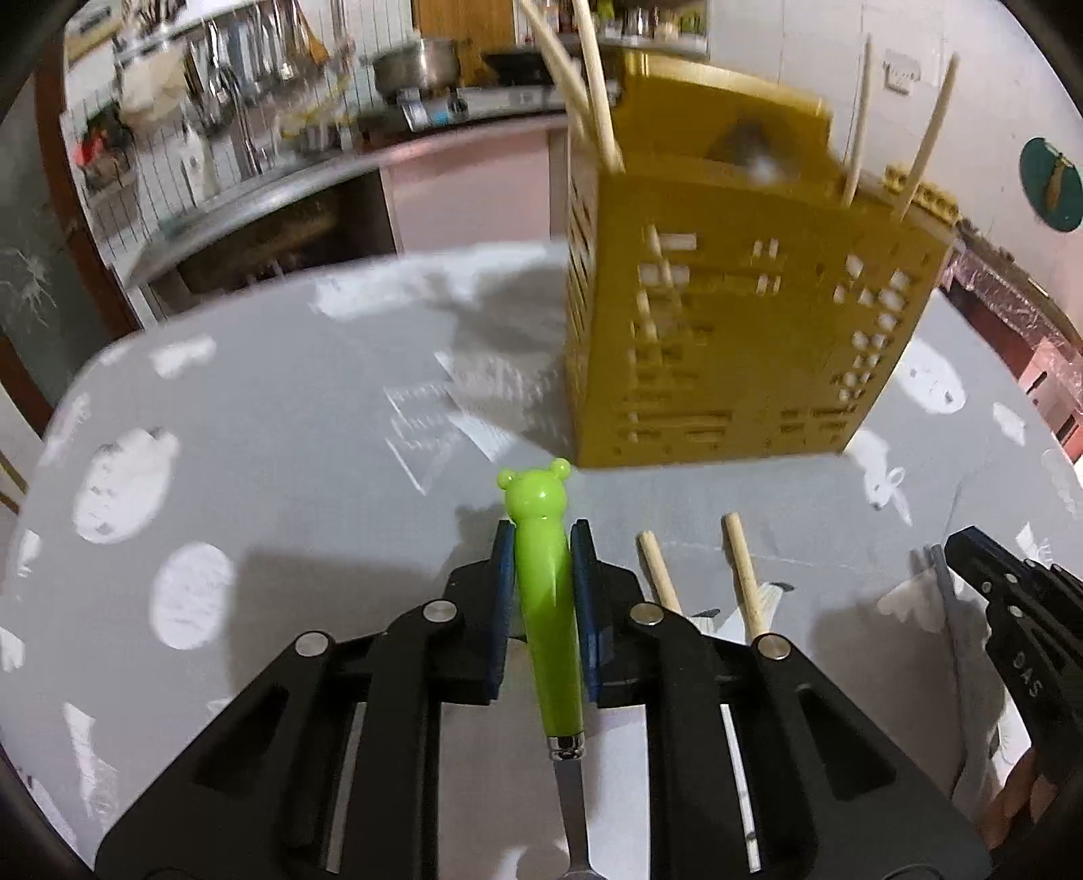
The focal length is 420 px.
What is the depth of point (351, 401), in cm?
20.9
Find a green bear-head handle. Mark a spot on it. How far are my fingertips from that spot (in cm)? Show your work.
Where the fingertips would meet: at (540, 540), depth ≈ 13.1 cm
Green bear-head handle: at (532, 496), depth ≈ 11.7 cm
Ahead = object depth − fingertip depth = 11.7 − 13.1 = -1.4 cm
Right of the fingertips ≈ -0.2 cm
Down from the fingertips ≈ -1.7 cm
Straight-line distance = √(ahead² + right² + down²) = √((-1.4)² + (-0.2)² + (-1.7)²) = 2.2 cm
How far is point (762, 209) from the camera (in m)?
0.10
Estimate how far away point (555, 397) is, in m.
0.21
